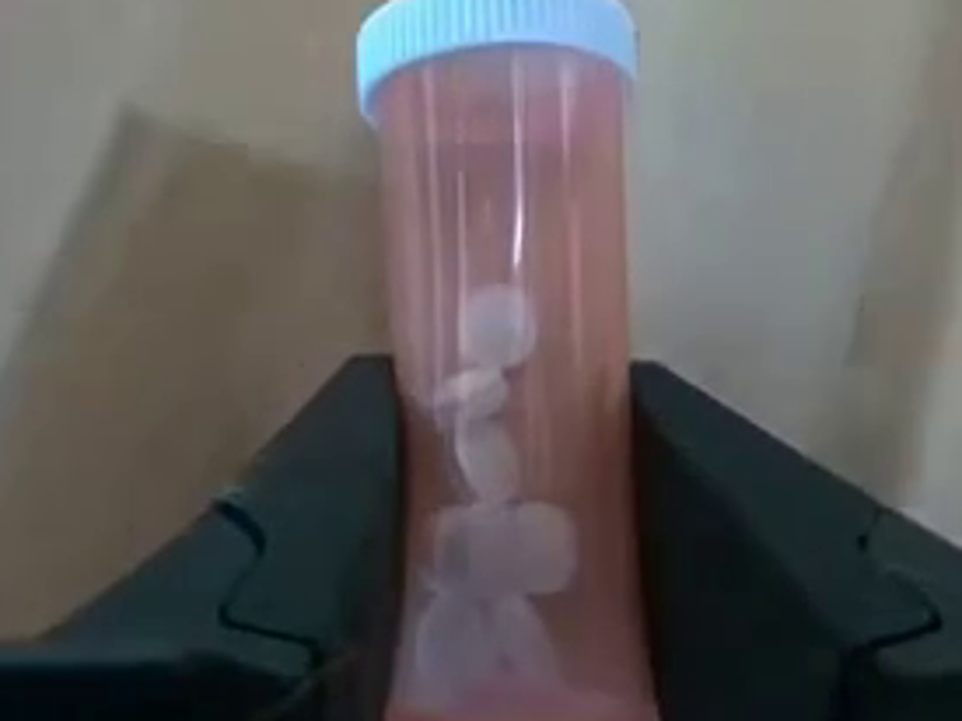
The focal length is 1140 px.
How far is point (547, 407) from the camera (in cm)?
9.5
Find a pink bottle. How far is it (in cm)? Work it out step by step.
Position in the image: (491, 54)
Edge pixels: (396, 370), (626, 365)
Apparent size = √((626 - 396)² + (370 - 365)²) = 230 px
Real size ≈ 2.0 cm
Distance = focal length × real size / apparent size = 1140 × 2.0 / 230 = 9.9 cm
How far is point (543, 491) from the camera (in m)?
0.09
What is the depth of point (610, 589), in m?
0.09
